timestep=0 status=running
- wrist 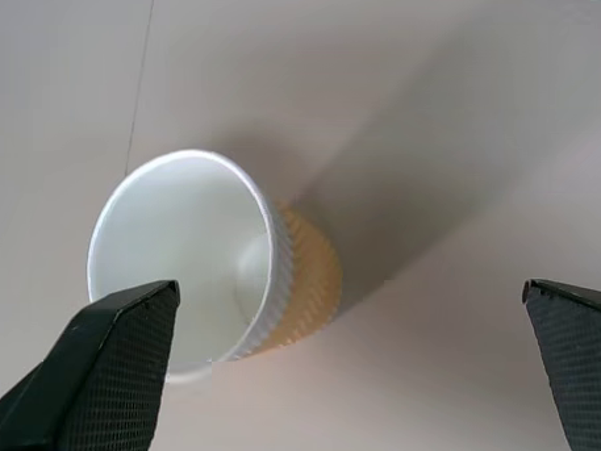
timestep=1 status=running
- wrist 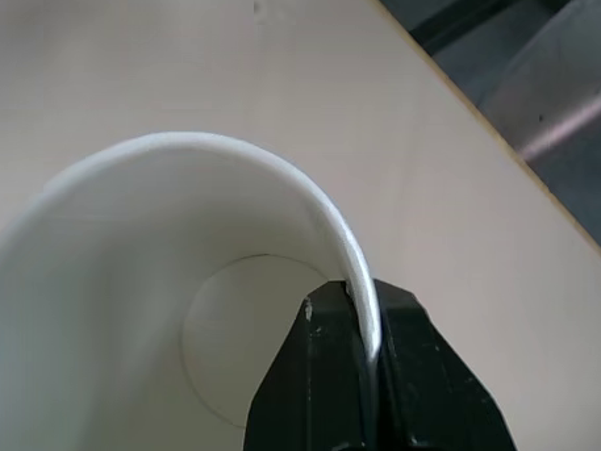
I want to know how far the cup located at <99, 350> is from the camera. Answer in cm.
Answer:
11.8
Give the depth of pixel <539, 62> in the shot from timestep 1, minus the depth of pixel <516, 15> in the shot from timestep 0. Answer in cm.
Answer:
25.7
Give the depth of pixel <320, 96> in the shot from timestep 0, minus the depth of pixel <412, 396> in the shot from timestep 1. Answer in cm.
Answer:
19.1
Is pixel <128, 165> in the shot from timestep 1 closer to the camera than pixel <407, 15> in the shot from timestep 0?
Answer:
Yes.
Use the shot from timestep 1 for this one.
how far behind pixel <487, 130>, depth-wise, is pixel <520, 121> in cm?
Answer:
23.9
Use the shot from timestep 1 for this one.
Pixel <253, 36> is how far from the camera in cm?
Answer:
30.4
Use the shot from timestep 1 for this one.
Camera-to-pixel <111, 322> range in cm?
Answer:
12.2
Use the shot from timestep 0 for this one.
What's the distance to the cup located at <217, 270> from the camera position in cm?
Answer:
22.6
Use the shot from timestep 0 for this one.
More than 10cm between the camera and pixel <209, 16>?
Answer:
Yes.
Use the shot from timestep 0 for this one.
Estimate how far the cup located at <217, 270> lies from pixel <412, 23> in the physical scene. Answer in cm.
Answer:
14.0
